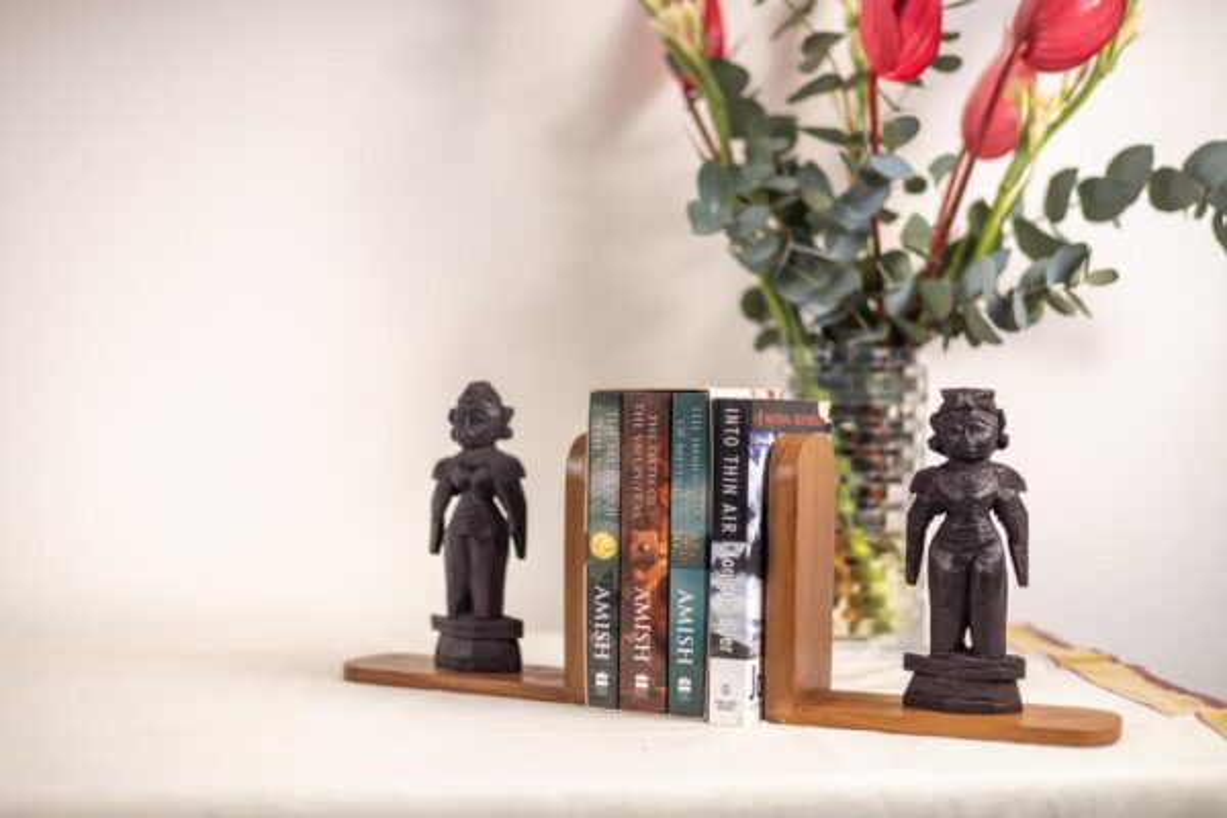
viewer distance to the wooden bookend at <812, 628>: 5 feet
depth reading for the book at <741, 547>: 5 feet
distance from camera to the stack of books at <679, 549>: 5 feet
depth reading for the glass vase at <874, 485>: 5 feet
